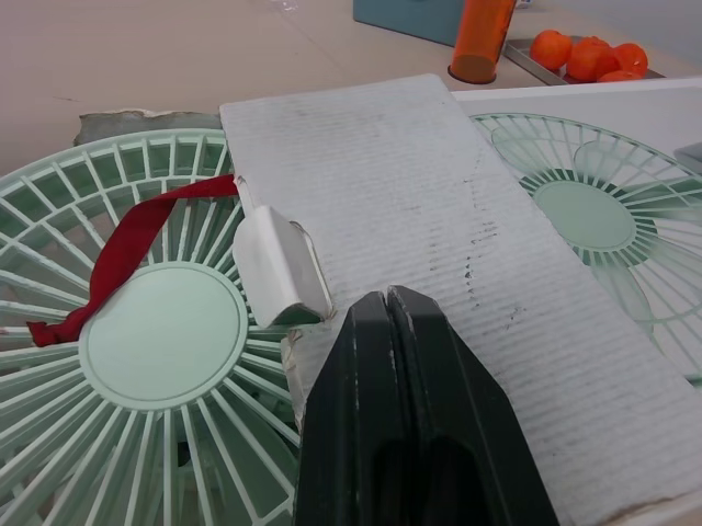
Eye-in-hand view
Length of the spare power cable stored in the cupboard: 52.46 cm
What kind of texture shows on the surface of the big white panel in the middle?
It has fine parallel ridges, with a few small dark scuff marks.

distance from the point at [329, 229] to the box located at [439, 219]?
Around 0.031m.

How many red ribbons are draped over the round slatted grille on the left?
There is one red ribbon.

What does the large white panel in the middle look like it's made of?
Corrugated cardboard

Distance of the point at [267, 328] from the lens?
It's roughly 0.097m from the lens.

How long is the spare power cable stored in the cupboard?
The spare power cable is 52.46 cm long.

